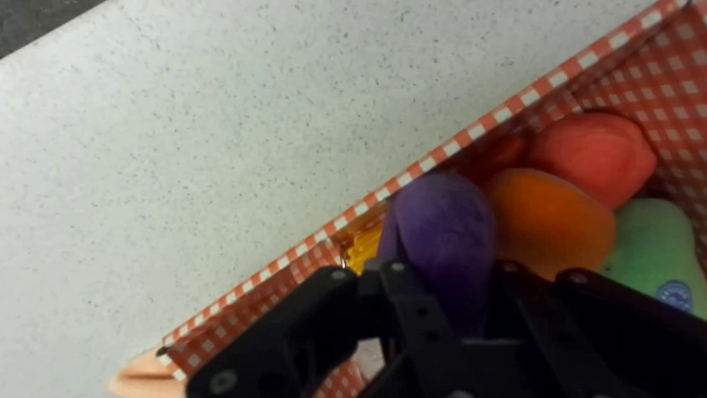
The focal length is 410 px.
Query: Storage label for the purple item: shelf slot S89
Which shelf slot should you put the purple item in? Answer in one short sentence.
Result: The purple item should go in shelf slot S89.
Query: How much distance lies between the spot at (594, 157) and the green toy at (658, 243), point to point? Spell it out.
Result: Six centimetres
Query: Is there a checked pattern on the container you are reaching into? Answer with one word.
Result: Yes
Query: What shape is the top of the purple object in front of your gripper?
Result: The top of the purple object is rounded.
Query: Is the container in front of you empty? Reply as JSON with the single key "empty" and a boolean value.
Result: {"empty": false}
